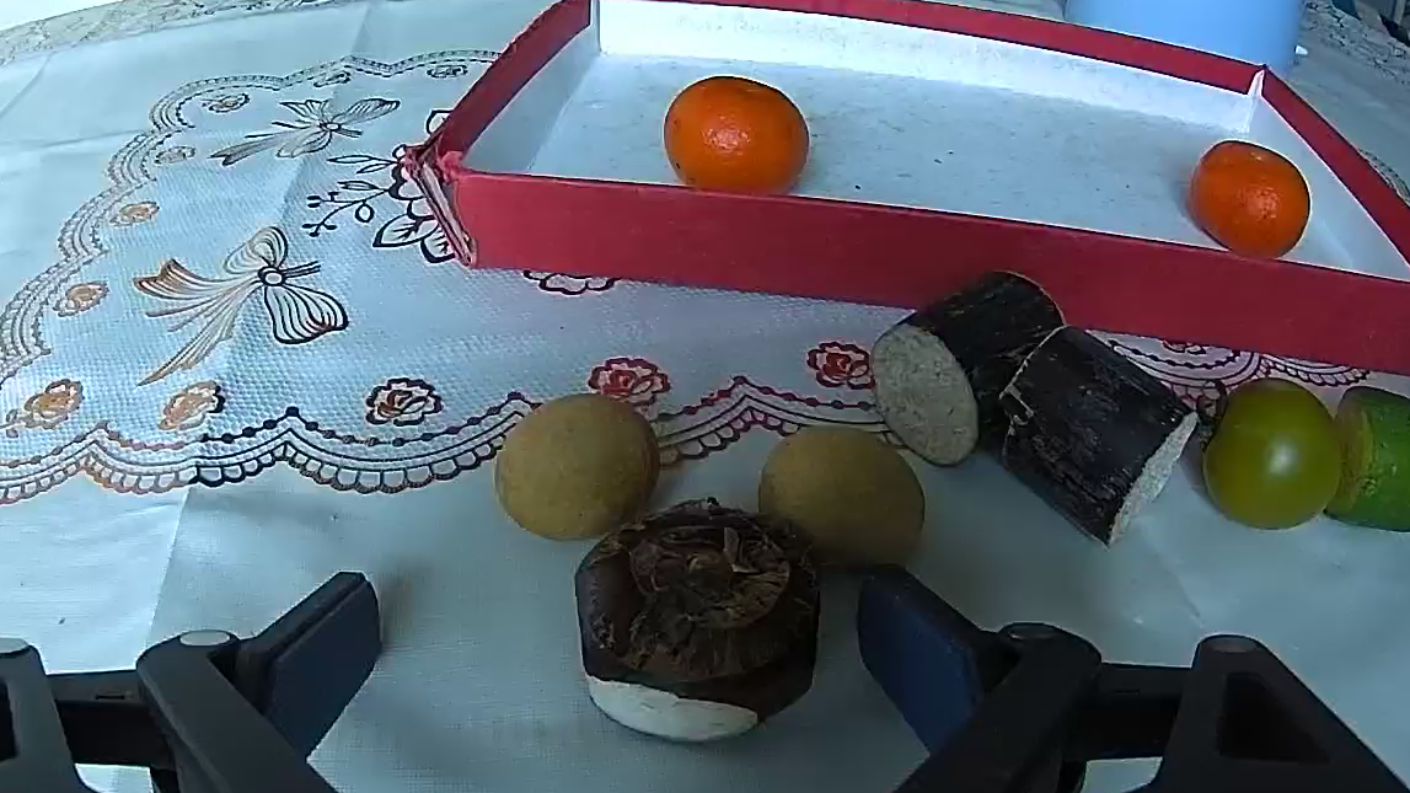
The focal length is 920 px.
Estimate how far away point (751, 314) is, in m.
0.237
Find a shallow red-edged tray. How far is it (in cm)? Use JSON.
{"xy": [974, 139], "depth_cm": 32.4}
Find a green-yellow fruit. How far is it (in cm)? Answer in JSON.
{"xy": [578, 467], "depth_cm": 16.8}
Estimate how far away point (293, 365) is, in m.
0.222
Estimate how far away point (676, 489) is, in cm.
18.9
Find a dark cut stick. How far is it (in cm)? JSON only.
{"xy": [1097, 433], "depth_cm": 16.2}
